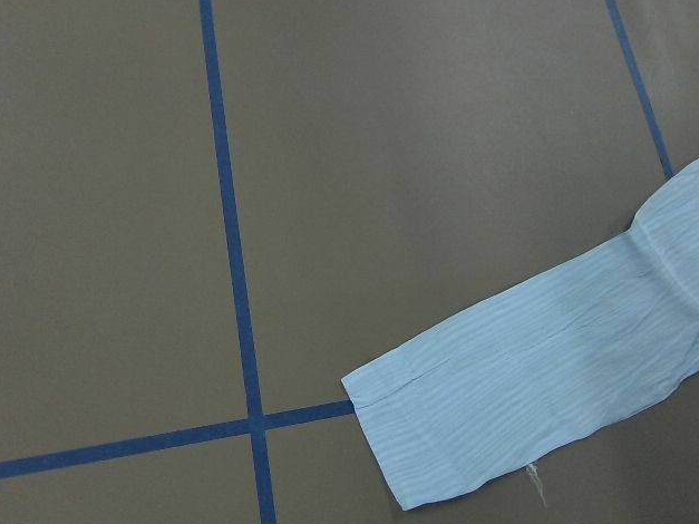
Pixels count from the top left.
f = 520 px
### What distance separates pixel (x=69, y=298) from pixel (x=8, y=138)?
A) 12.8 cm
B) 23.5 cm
A

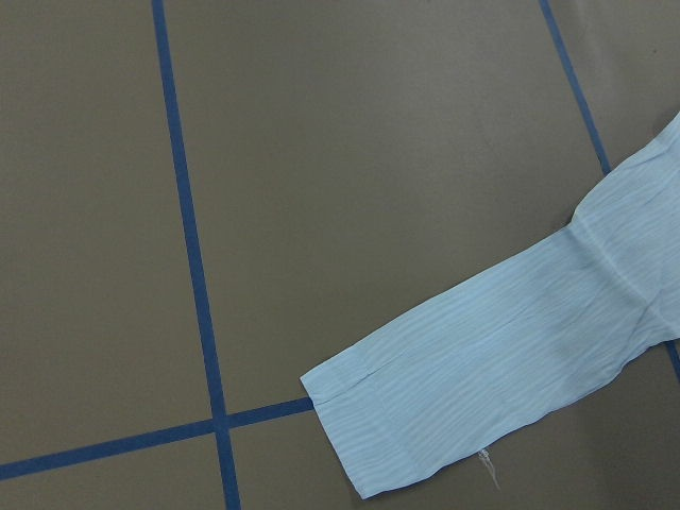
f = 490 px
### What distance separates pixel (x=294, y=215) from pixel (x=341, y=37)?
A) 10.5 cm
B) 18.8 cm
B

